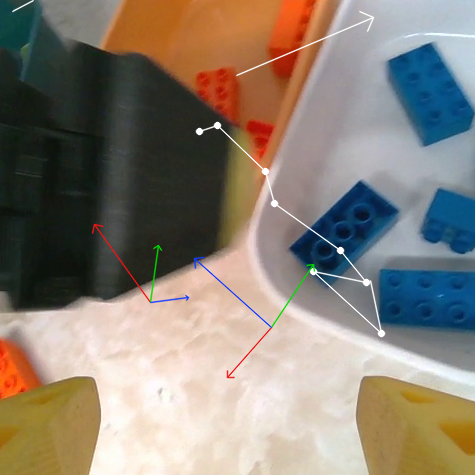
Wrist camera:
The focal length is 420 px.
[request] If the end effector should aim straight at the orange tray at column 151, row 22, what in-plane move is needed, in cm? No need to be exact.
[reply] I'd say 6 cm to the left and 8 cm up.
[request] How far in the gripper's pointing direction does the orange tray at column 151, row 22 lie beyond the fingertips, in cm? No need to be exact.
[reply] Around 33 cm forward.
